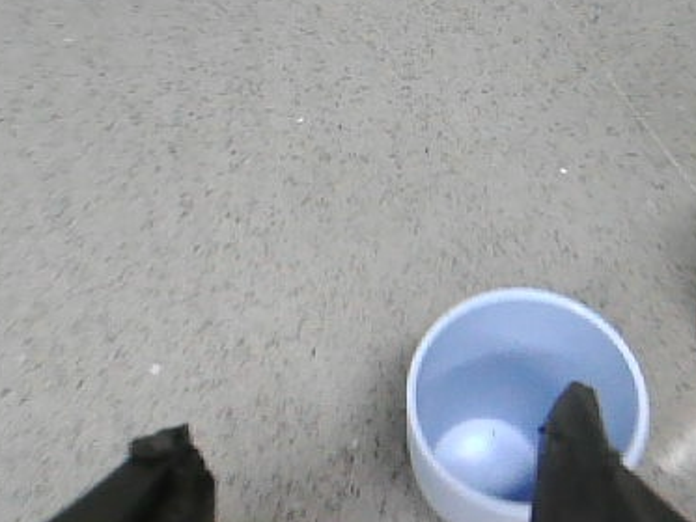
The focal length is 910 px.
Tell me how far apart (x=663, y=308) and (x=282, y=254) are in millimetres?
181

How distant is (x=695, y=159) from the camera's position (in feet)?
1.504

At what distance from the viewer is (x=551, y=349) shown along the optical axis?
32.8 cm

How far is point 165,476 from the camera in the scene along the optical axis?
10.1 cm

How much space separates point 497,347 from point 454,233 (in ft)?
0.372

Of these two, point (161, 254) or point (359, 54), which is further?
point (359, 54)

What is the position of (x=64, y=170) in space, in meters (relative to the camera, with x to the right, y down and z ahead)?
(-0.139, -0.044, 0.461)

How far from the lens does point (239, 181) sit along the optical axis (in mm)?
457

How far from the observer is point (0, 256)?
0.440m

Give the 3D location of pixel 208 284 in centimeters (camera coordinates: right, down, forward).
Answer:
(-6.5, 1.1, 43.1)

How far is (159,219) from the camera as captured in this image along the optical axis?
0.448 meters

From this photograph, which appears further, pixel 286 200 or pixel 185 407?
pixel 286 200

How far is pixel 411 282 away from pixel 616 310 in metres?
0.096

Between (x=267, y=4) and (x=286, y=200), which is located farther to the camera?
(x=267, y=4)

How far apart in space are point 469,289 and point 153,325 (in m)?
0.146

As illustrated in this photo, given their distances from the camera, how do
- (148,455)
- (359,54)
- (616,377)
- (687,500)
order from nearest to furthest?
(148,455), (616,377), (687,500), (359,54)

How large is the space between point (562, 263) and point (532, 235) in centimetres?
2.0

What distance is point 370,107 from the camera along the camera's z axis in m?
0.476

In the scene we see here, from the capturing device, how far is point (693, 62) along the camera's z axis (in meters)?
0.487

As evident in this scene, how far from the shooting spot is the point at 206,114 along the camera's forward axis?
476mm

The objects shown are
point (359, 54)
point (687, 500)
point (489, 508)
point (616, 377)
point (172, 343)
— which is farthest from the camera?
point (359, 54)

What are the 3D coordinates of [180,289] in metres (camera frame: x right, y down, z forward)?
(-0.078, 0.014, 0.430)

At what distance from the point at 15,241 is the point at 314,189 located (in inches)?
5.62
